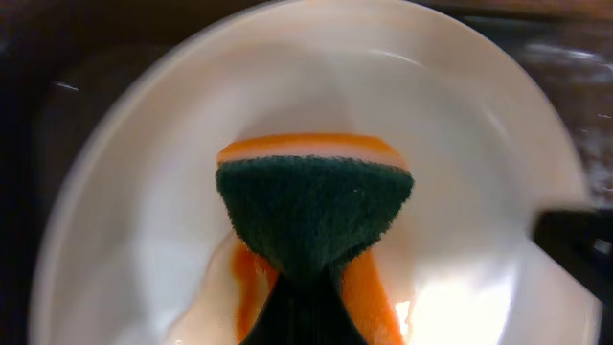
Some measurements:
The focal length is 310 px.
In this image, is the spot at (596, 206) over 40 centimeters away from the camera? Yes or no?
No.
Could you estimate how far the spot at (201, 280) is from the camera? In cm, please.
10.6 centimeters.
How much distance lies between the spot at (201, 280) and the spot at (596, 206), point to point? In cm, please.
19.6 centimeters.
which one closer to camera, the spot at (318, 20) or the spot at (560, 165)?
The spot at (318, 20).
distance camera the spot at (104, 218)
In cm, please.
10.0 centimeters.
What is the distance between the spot at (318, 20) and the spot at (560, 165), measured point to point? In cm, please.
14.0 centimeters.
